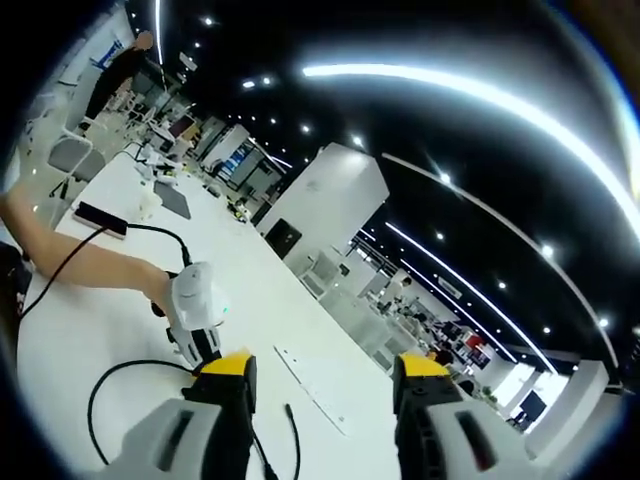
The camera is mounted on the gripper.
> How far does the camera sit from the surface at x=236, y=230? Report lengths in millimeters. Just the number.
1187
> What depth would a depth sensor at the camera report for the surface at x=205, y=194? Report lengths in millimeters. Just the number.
1305
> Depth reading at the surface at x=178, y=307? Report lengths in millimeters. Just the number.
195
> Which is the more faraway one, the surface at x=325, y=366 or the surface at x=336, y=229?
surface at x=336, y=229
